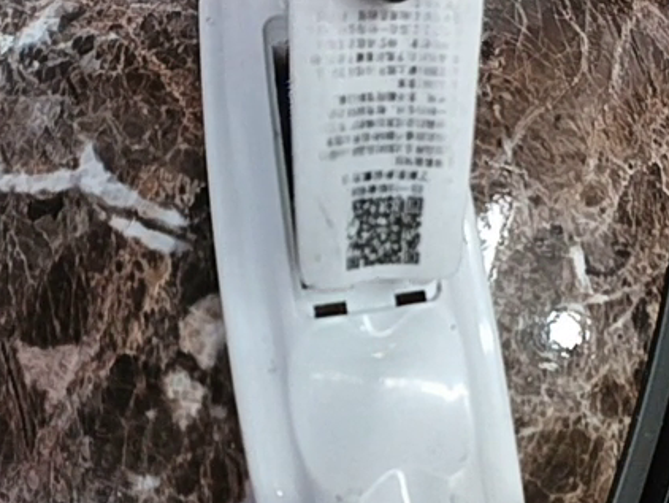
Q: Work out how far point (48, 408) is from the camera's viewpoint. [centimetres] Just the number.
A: 9.7
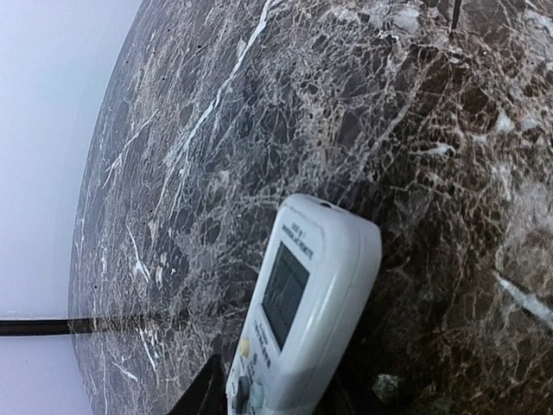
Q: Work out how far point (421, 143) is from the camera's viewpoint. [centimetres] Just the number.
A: 8.0
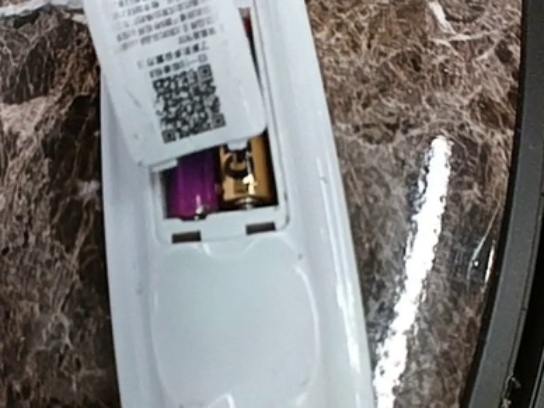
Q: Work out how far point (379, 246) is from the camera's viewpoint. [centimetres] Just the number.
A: 10.7
